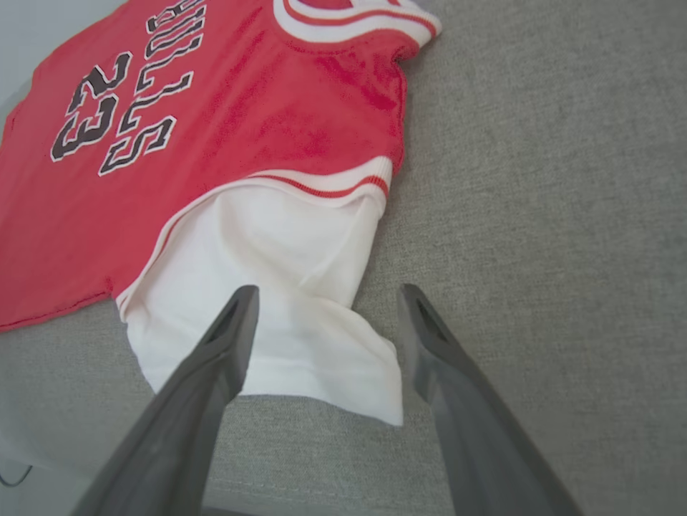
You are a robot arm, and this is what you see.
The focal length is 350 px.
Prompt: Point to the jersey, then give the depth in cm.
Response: 204,143, 18 cm

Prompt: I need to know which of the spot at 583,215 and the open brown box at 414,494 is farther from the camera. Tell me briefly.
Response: I don't see an open brown box.

